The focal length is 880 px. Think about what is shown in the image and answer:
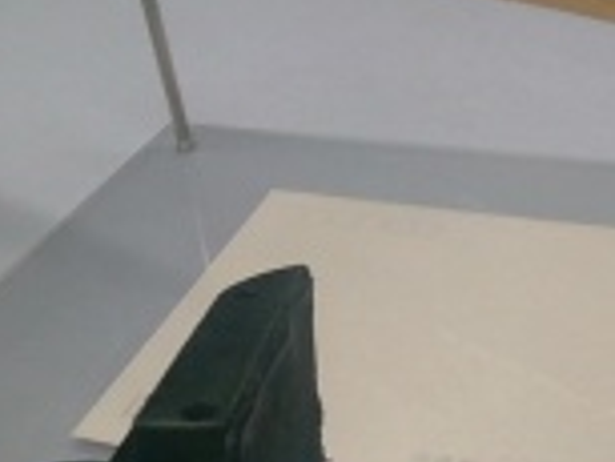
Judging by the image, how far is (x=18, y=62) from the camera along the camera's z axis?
19.38 inches

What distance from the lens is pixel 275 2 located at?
21.25 inches

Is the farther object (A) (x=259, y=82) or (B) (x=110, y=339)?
(A) (x=259, y=82)

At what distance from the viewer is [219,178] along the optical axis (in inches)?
14.18

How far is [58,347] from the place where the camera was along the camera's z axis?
11.07 inches

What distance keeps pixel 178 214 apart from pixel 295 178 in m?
0.048

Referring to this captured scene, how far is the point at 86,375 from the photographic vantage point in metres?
0.268

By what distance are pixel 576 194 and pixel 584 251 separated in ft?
0.126

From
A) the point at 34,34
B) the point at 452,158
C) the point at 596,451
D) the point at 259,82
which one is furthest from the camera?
the point at 34,34

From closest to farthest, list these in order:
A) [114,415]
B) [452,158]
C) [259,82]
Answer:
1. [114,415]
2. [452,158]
3. [259,82]

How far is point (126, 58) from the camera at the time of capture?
48.4 cm

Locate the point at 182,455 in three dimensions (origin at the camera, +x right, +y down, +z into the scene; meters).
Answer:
(-0.010, 0.018, 0.071)

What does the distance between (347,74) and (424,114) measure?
6.1 cm

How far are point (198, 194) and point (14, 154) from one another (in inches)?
3.79

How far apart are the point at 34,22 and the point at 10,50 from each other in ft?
0.138

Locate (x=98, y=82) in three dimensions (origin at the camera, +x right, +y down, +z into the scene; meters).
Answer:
(-0.101, -0.073, 0.459)

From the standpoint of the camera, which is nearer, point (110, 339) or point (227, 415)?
point (227, 415)

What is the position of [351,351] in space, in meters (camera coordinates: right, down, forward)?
(0.014, 0.036, 0.262)

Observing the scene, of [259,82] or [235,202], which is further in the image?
[259,82]

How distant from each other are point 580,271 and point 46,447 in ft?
0.558

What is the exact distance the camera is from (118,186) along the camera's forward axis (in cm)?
36.4

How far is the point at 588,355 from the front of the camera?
24.6 centimetres

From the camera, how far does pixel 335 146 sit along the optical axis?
0.374 metres
